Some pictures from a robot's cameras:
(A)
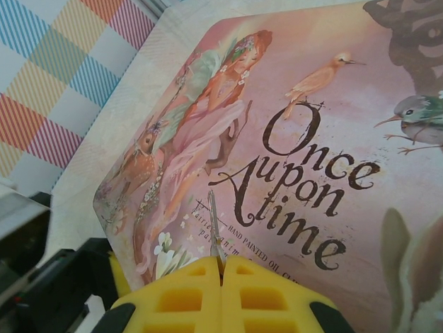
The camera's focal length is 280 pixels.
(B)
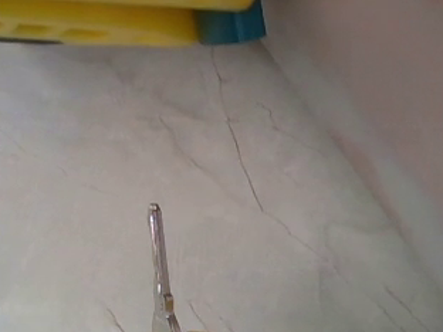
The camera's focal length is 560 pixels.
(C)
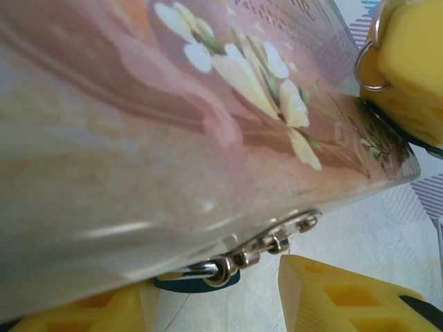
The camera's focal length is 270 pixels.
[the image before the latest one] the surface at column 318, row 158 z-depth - 0.159 metres.
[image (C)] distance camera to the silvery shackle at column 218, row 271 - 0.072 metres.
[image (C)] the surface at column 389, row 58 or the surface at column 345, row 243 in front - The surface at column 389, row 58.
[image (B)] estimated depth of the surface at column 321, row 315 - 0.141 metres.
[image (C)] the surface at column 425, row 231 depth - 0.446 metres.
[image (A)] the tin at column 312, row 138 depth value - 0.114 metres.
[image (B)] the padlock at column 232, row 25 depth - 0.116 metres.
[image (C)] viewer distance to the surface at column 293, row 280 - 0.078 metres.
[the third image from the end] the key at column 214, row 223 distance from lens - 0.124 metres.
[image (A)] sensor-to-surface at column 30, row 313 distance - 0.155 metres.
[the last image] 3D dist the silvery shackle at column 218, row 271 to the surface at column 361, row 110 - 0.071 metres.
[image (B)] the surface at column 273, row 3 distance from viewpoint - 0.132 metres.
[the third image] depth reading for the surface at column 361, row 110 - 0.093 metres.
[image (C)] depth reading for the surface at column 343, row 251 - 0.226 metres.
